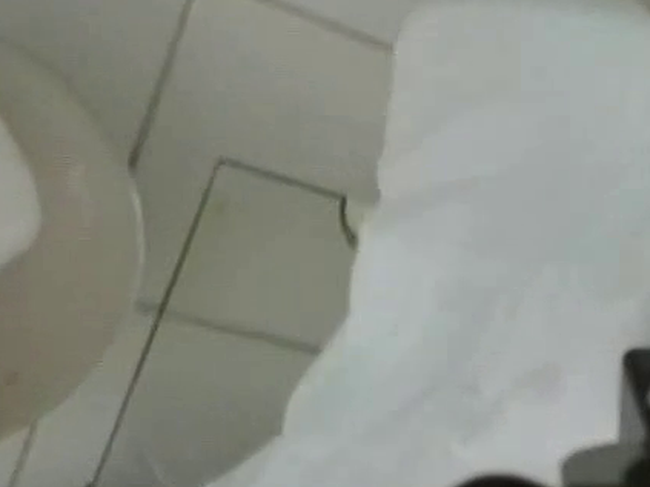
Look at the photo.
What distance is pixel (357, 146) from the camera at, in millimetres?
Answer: 395 mm.
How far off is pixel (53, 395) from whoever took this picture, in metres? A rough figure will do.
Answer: 0.34 m.
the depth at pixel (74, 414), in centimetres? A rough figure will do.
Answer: 40 cm.
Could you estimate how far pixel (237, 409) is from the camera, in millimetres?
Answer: 422 mm.
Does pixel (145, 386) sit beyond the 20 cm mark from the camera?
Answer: Yes.
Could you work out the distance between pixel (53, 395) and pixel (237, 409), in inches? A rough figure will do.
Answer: 4 in.
